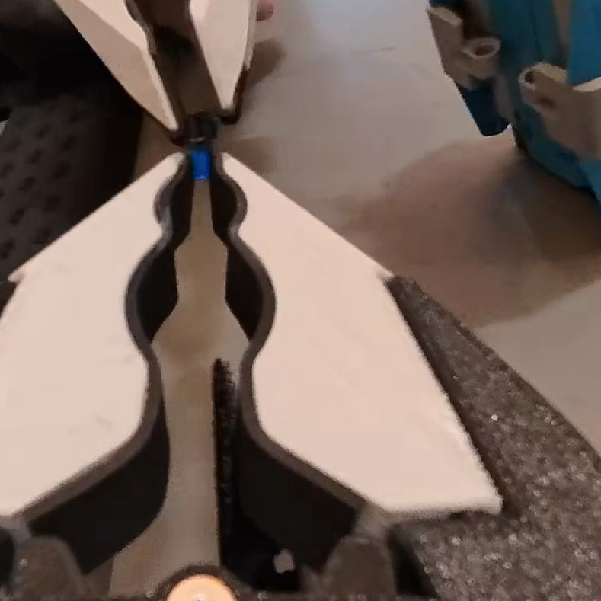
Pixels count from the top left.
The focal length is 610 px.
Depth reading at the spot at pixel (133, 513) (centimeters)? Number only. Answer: 7.5
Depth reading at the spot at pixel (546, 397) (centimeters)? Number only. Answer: 18.0
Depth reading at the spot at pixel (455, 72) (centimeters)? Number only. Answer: 17.5
